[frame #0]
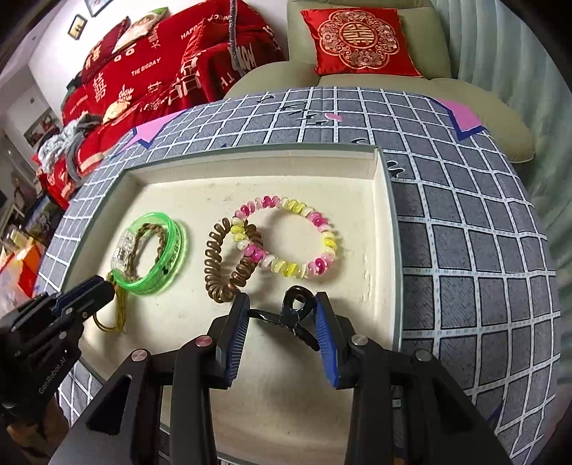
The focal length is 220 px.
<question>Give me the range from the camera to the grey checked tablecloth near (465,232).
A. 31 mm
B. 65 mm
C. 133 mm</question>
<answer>C</answer>
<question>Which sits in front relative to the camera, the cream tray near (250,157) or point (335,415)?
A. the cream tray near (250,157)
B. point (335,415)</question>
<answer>B</answer>
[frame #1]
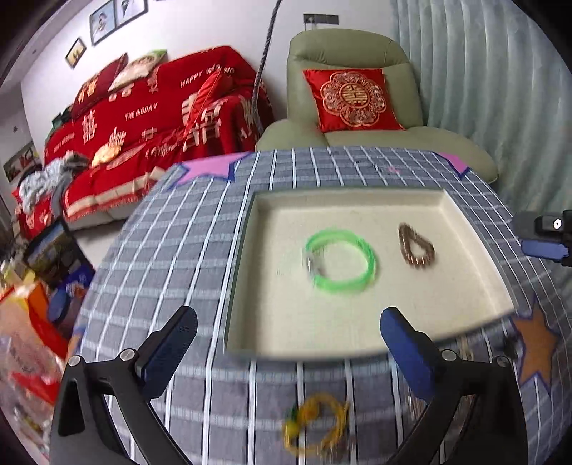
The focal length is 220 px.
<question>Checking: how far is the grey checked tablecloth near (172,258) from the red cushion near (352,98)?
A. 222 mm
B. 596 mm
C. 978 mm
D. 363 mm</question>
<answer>C</answer>
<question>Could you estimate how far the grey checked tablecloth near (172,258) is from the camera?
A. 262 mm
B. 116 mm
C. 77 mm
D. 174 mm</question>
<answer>A</answer>
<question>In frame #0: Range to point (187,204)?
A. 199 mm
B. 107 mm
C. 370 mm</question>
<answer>A</answer>
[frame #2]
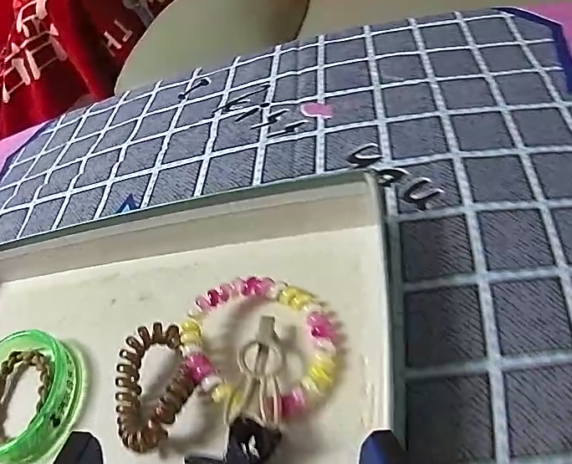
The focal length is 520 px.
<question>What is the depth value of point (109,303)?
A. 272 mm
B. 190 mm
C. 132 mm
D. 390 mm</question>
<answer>A</answer>
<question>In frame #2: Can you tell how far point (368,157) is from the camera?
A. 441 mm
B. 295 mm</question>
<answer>B</answer>
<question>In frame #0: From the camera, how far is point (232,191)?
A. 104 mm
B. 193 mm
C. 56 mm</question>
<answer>B</answer>
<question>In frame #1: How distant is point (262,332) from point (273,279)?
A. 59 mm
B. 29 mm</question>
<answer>A</answer>
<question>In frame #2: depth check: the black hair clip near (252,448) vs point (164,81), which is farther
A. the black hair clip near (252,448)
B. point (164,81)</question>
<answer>B</answer>
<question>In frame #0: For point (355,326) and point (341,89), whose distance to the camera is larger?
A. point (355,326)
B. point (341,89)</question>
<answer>B</answer>
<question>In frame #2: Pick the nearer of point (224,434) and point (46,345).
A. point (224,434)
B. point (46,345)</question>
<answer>A</answer>
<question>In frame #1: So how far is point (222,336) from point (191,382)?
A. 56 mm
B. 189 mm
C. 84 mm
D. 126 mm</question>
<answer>A</answer>
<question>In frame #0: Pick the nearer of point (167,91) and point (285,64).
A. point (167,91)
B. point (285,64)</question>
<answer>B</answer>
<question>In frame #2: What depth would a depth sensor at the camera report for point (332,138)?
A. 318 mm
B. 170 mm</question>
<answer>A</answer>
